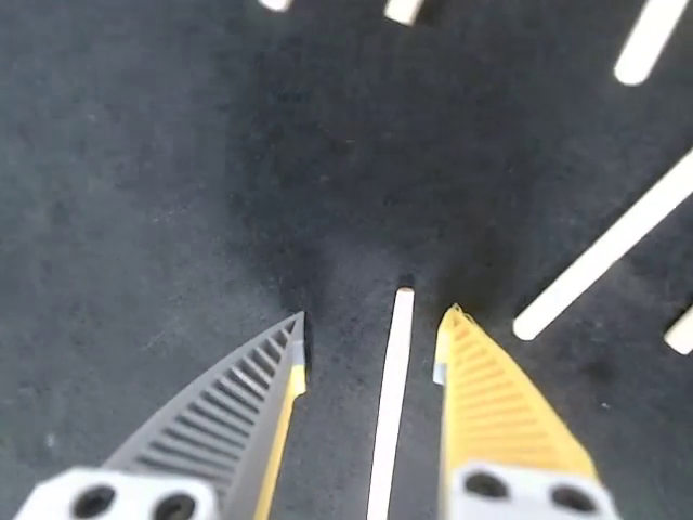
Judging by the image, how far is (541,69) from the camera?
10.2 centimetres

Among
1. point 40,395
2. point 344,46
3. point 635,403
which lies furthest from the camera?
point 40,395

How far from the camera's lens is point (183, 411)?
0.090m

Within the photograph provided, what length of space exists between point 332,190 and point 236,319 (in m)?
0.046

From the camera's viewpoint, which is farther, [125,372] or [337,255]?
[125,372]

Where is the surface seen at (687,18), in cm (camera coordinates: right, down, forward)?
(6.8, -4.6, 9.4)

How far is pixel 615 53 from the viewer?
98mm

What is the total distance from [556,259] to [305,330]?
0.063 m

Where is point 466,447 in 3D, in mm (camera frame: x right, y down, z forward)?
(22, 33, 84)

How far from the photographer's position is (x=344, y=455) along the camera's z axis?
14.8 cm

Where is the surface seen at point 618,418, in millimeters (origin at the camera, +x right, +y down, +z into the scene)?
(74, 43, 129)

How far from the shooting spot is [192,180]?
0.122m

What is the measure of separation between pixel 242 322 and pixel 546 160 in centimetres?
8.6

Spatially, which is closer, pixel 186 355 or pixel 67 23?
pixel 67 23

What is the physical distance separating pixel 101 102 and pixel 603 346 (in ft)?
0.445

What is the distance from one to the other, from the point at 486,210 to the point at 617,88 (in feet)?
0.116

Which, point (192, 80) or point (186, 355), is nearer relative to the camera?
point (192, 80)

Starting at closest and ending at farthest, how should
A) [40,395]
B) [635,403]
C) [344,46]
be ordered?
1. [344,46]
2. [635,403]
3. [40,395]

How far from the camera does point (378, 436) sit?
0.143 meters

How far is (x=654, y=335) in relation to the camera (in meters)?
0.119

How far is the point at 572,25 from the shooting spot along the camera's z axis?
0.098 meters

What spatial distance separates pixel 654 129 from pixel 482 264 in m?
0.045

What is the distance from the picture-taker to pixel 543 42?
10.0 cm
